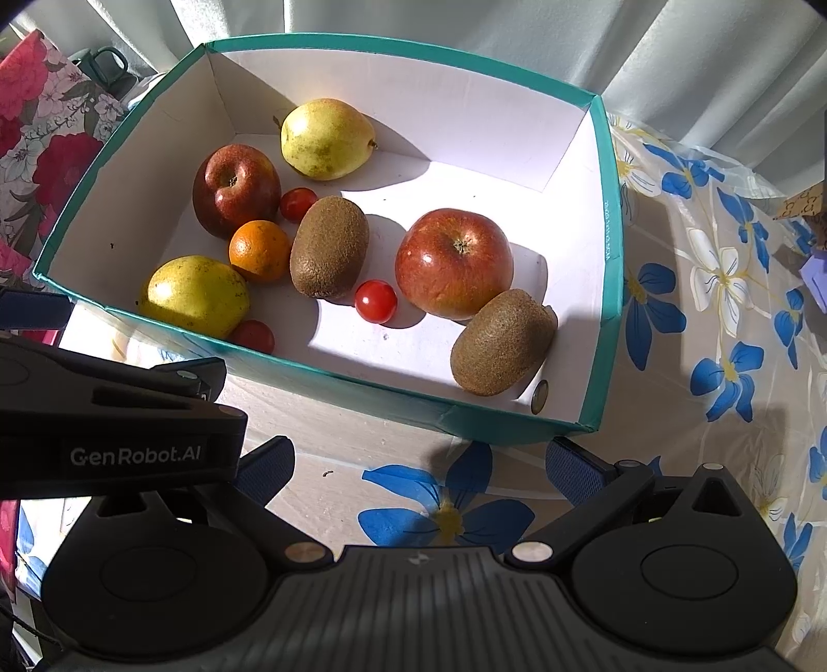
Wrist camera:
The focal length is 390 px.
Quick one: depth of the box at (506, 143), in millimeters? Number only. 246
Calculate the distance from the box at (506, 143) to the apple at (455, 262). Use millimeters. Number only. 121
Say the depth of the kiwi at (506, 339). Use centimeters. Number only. 19.6
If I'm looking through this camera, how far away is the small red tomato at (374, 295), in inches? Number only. 8.9
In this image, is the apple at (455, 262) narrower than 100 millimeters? Yes.
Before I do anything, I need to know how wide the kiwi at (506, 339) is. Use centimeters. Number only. 4.2
